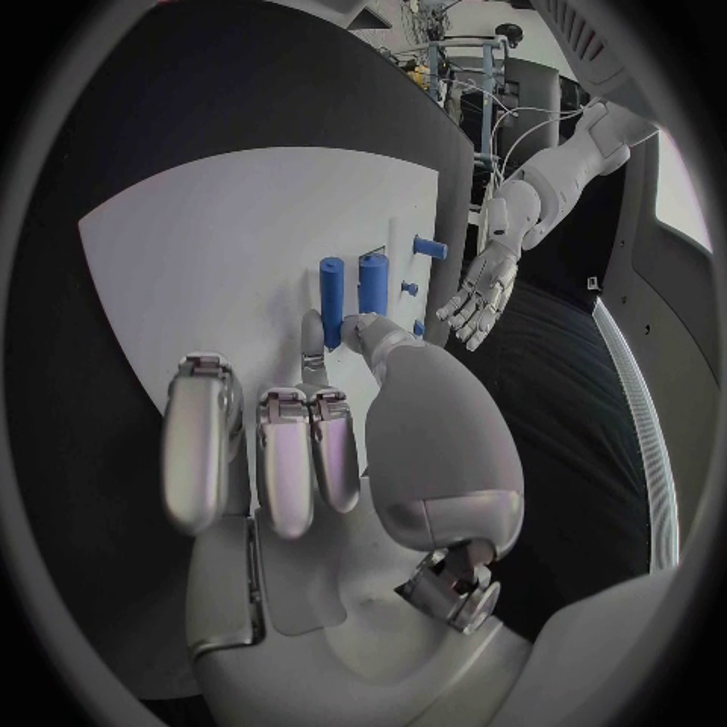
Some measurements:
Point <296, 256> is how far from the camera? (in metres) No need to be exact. 0.12
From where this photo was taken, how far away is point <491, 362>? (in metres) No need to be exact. 1.31
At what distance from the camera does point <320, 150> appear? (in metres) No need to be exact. 0.11
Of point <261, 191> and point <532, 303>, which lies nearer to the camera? point <261, 191>
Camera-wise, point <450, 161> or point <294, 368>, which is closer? point <294, 368>
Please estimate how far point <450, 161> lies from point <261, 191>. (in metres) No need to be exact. 0.39
